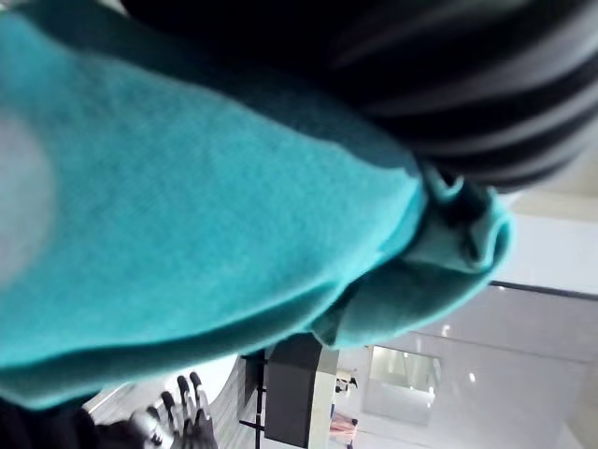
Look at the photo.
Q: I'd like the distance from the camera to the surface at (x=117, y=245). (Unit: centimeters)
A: 8.2 cm
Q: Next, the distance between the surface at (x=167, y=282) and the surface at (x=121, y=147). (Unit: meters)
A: 0.041 m
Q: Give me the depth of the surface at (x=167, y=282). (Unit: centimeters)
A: 8.9 cm
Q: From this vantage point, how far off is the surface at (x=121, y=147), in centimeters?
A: 7.4 cm
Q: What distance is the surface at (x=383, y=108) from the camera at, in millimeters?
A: 65 mm
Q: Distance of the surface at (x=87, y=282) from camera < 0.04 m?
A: No
